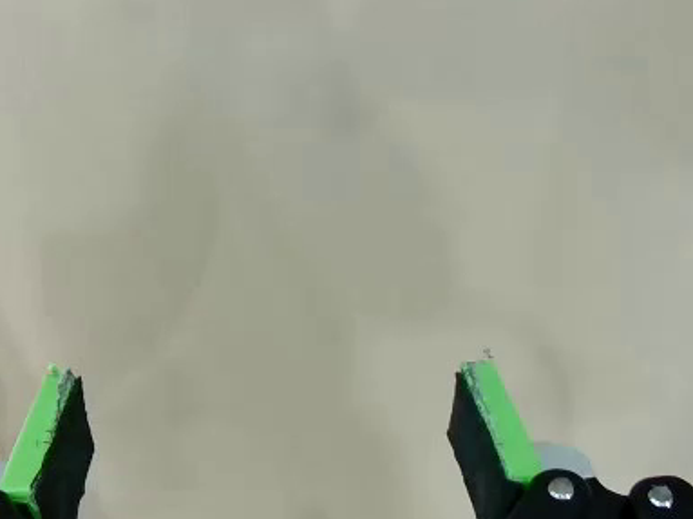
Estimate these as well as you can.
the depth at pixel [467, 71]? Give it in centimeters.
24.7 centimeters
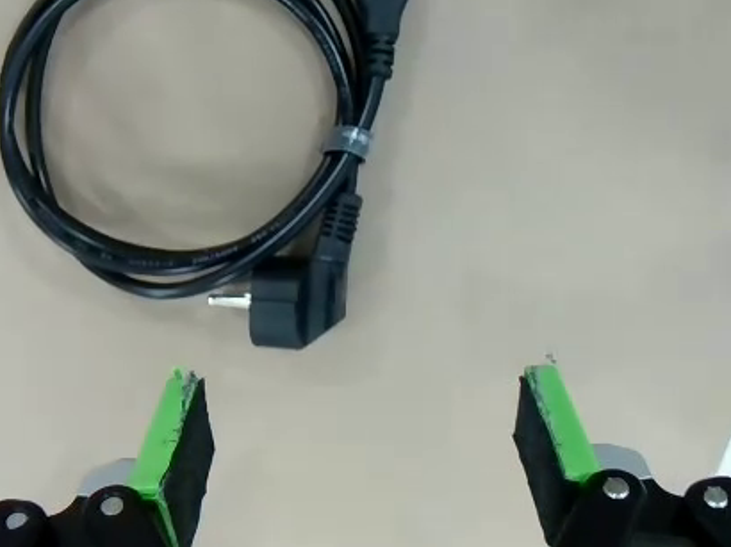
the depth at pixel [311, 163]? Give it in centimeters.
26.3 centimeters
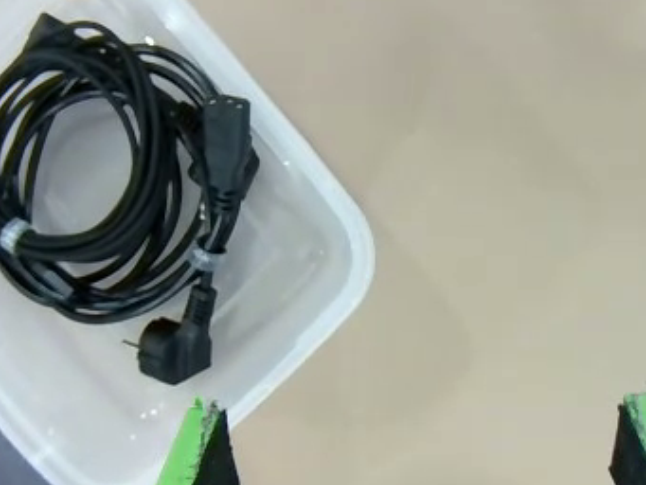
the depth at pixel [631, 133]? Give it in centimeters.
42.3 centimeters
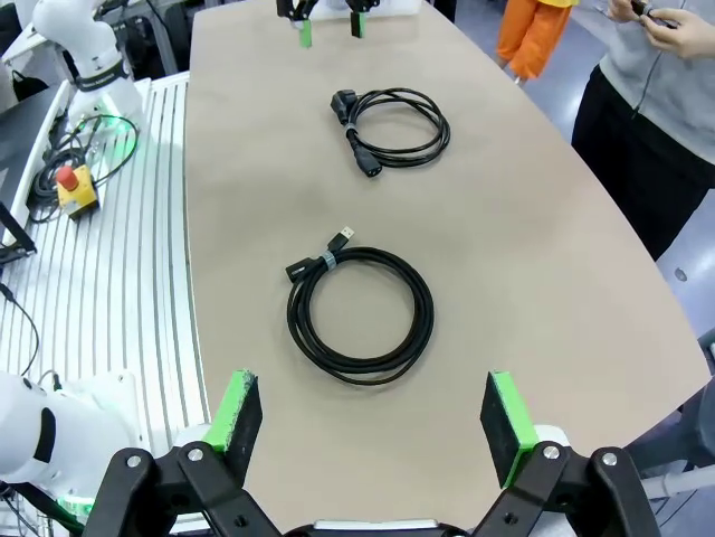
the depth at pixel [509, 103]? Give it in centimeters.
63.9 centimeters
